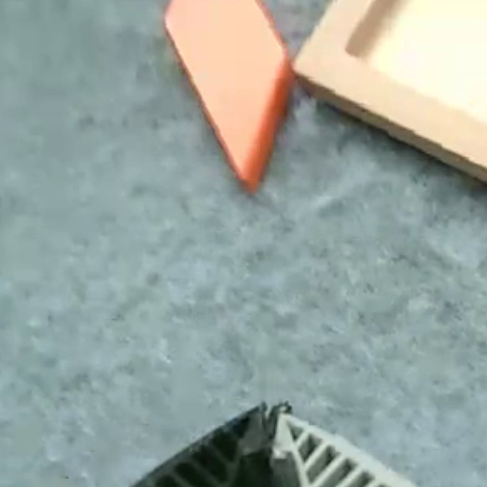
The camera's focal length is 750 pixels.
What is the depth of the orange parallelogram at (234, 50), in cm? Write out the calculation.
True span: about 2.5 cm
Edge pixels: (185, 75), (276, 31)
Apparent span = sqrt((276 - 185)^2 + (75 - 31)^2) = 101 px
Depth = focal length * true span / apparent span = 750 * 2.5 / 101 = 18.6 cm
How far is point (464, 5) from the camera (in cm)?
18.4
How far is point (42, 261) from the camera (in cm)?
20.3
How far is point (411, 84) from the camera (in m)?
0.184
